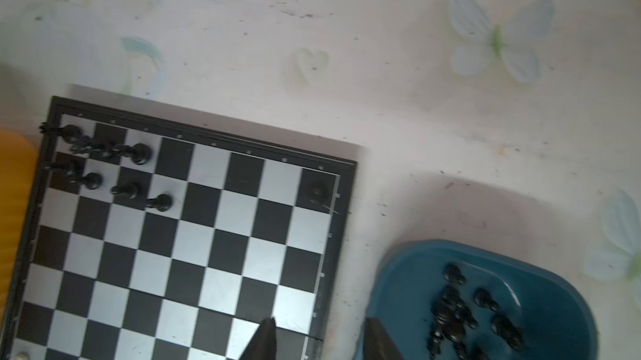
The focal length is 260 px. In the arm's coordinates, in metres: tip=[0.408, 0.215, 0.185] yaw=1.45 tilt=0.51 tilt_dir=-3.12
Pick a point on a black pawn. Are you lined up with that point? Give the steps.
Black pawn: at (127, 190)
Going straight down, the gripper lands at: (329, 246)
Offset right in the image ≈ -0.192 m
Offset up in the image ≈ 0.050 m
Image right, in the arm's axes = (cos(yaw), sin(yaw)) = (cos(1.45), sin(1.45)) = (0.121, 0.993)
Image up, in the arm's axes = (-sin(yaw), cos(yaw)) = (-0.993, 0.121)
Move = offset right × image right + offset up × image up = -0.192 × (0.121, 0.993) + 0.050 × (-0.993, 0.121) = (-0.073, -0.185) m
Goal = tip + move = (0.408, 0.215) + (-0.073, -0.185) = (0.335, 0.030) m
Distance to move = √((-0.073)² + (-0.185)²) = 0.199 m
Lined up (within 0.02 m)? 0.199 ≥ 0.02, so no
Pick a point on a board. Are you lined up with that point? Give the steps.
Board: at (142, 296)
Going straight down, the gripper lands at: (329, 246)
Offset right in the image ≈ -0.182 m
Offset up in the image ≈ -0.046 m
Image right, in the arm's axes = (cos(yaw), sin(yaw)) = (cos(1.45), sin(1.45)) = (0.121, 0.993)
Image up, in the arm's axes = (-sin(yaw), cos(yaw)) = (-0.993, 0.121)
Move = offset right × image right + offset up × image up = -0.182 × (0.121, 0.993) + (-0.046) × (-0.993, 0.121) = (0.024, -0.186) m
Goal = tip + move = (0.408, 0.215) + (0.024, -0.186) = (0.432, 0.029) m
Distance to move = √(0.024² + (-0.186)²) = 0.188 m
Lined up (within 0.02 m)? 0.188 ≥ 0.02, so no
